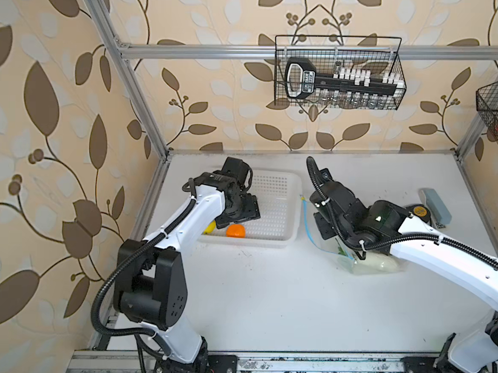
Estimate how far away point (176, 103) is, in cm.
109.7
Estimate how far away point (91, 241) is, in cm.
85.3
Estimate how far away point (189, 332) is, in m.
0.61
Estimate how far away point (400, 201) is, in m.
1.09
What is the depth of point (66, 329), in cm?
76.3
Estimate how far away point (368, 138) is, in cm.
121.5
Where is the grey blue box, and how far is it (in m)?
(439, 210), 0.989 m
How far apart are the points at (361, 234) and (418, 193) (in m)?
0.67
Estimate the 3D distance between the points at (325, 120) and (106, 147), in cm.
71.8
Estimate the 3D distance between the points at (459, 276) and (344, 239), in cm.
18.4
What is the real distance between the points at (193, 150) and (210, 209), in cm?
73.5
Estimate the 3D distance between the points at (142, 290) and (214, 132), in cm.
80.1
